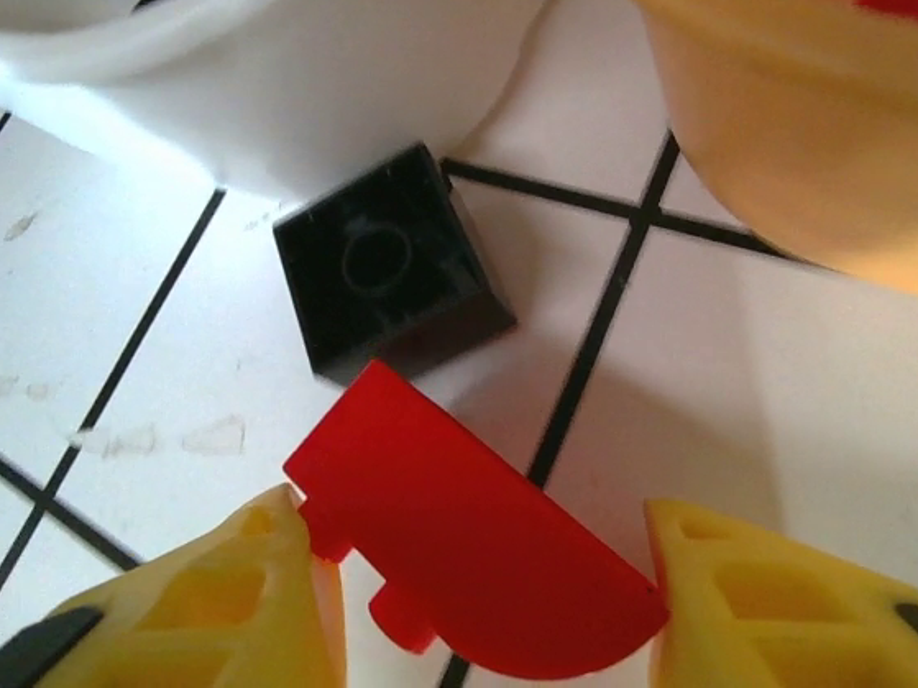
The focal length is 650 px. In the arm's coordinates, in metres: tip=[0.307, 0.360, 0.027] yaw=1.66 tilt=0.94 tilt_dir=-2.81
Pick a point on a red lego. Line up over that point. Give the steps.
Red lego: pixel (488, 568)
Where the gripper would land: (490, 540)
Offset right in the image ~ 0.007 m
Offset up in the image ~ -0.005 m
Image right, in the arm's axes = (cos(yaw), sin(yaw)) = (cos(1.66), sin(1.66)) = (-0.089, 0.996)
Image up, in the arm's axes = (-sin(yaw), cos(yaw)) = (-0.996, -0.089)
Move = offset right * image right + offset up * image up = 0.007 * (-0.089, 0.996) + (-0.005) * (-0.996, -0.089) = (0.004, 0.007) m
Target = tip + move = (0.307, 0.360) + (0.004, 0.007) = (0.311, 0.367) m
Distance to move = sqrt(0.004**2 + 0.007**2) = 0.008 m
Lined up to begin with (within 0.02 m)? 0.008 < 0.02, so yes
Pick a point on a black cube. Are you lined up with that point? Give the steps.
Black cube: pixel (390, 284)
Where the gripper would land: (490, 540)
Offset right in the image ~ -0.013 m
Offset up in the image ~ 0.039 m
Image right, in the arm's axes = (cos(yaw), sin(yaw)) = (cos(1.66), sin(1.66)) = (-0.089, 0.996)
Image up, in the arm's axes = (-sin(yaw), cos(yaw)) = (-0.996, -0.089)
Move = offset right * image right + offset up * image up = -0.013 * (-0.089, 0.996) + 0.039 * (-0.996, -0.089) = (-0.038, -0.016) m
Target = tip + move = (0.307, 0.360) + (-0.038, -0.016) = (0.269, 0.344) m
Distance to move = sqrt((-0.038)**2 + (-0.016)**2) = 0.041 m
Lined up (within 0.02 m)? 0.041 >= 0.02, so no
